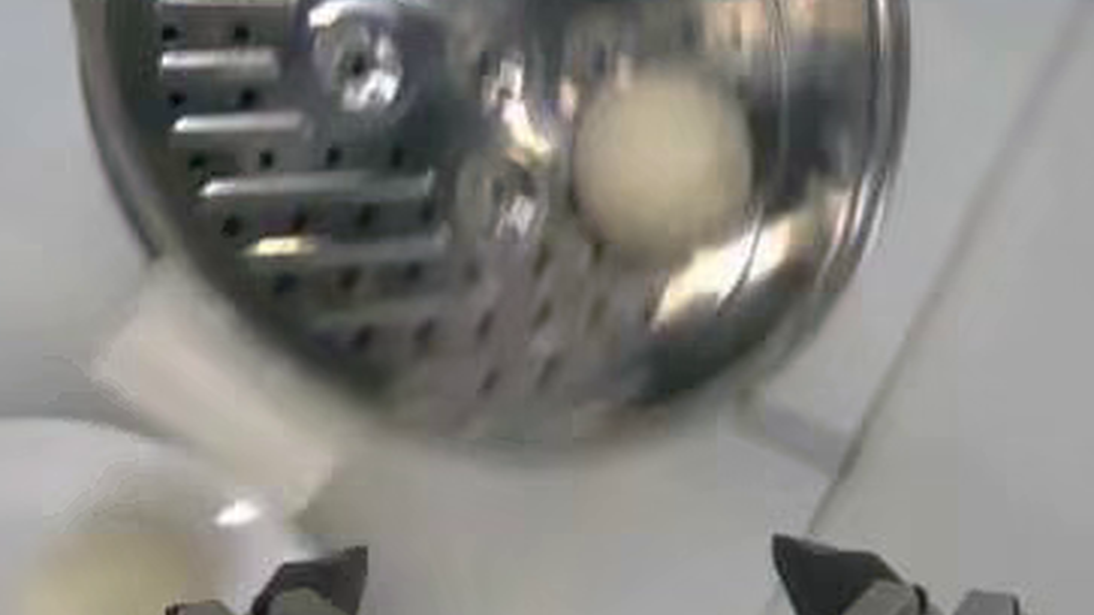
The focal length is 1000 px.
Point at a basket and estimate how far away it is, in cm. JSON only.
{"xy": [468, 97], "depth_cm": 39.3}
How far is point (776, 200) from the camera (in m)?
0.404
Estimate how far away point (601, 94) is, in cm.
41.0
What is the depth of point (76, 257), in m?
0.475
